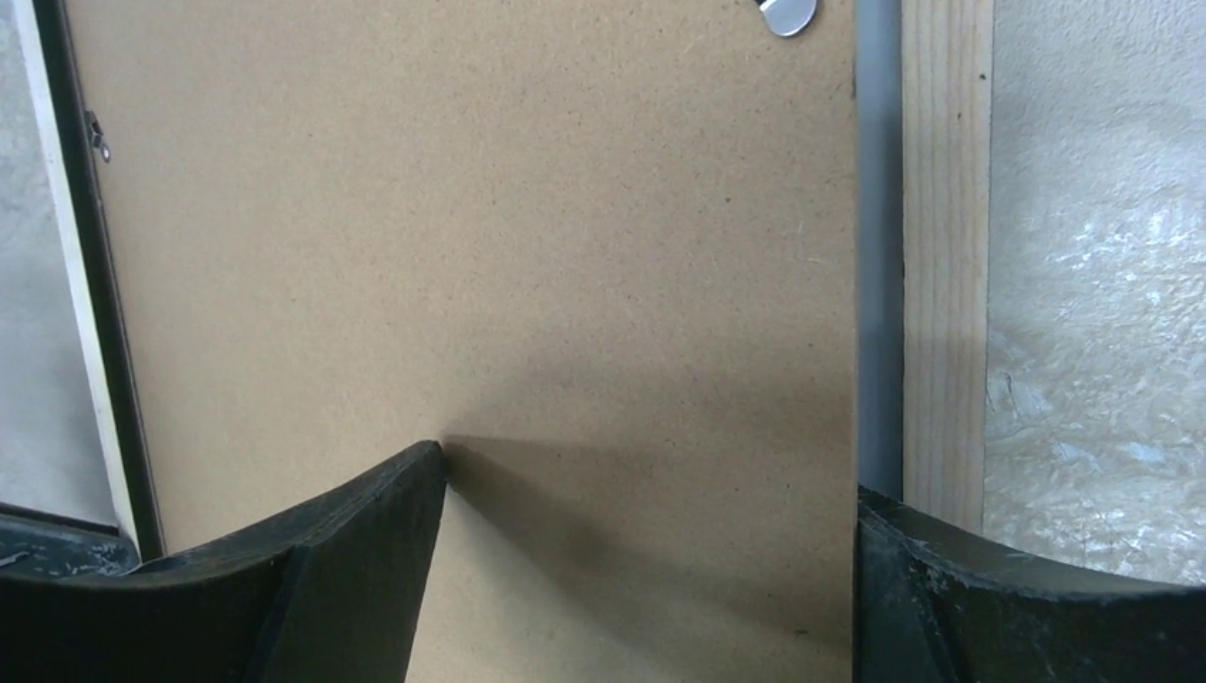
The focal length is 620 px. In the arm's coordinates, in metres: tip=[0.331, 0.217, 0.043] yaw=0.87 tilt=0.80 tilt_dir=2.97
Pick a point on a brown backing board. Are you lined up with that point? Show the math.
Brown backing board: pixel (484, 212)
Spot straight below the gripper: (606, 459)
Offset right in the picture ≈ -0.021 m
Offset up in the picture ≈ 0.056 m
Picture right, in the arm's axes = (cos(yaw), sin(yaw)) = (cos(0.87), sin(0.87)) = (0.645, 0.764)
Picture up, in the arm's axes = (-sin(yaw), cos(yaw)) = (-0.764, 0.645)
Move = offset right × picture right + offset up × picture up = -0.021 × (0.645, 0.764) + 0.056 × (-0.764, 0.645) = (-0.056, 0.020) m
Goal = tip + move = (0.331, 0.217) + (-0.056, 0.020) = (0.275, 0.237) m
Distance to move = √((-0.056)² + 0.020²) = 0.059 m
Lined up (within 0.02 m)? 0.059 ≥ 0.02, so no
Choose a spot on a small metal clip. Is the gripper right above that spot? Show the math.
Small metal clip: pixel (98, 143)
Spot straight below the gripper: (606, 459)
Offset right in the picture ≈ -0.228 m
Offset up in the picture ≈ 0.092 m
Picture right, in the arm's axes = (cos(yaw), sin(yaw)) = (cos(0.87), sin(0.87)) = (0.645, 0.764)
Picture up, in the arm's axes = (-sin(yaw), cos(yaw)) = (-0.764, 0.645)
Move = offset right × picture right + offset up × picture up = -0.228 × (0.645, 0.764) + 0.092 × (-0.764, 0.645) = (-0.217, -0.115) m
Goal = tip + move = (0.331, 0.217) + (-0.217, -0.115) = (0.114, 0.102) m
Distance to move = √((-0.217)² + (-0.115)²) = 0.246 m
Lined up (within 0.02 m)? 0.246 ≥ 0.02, so no
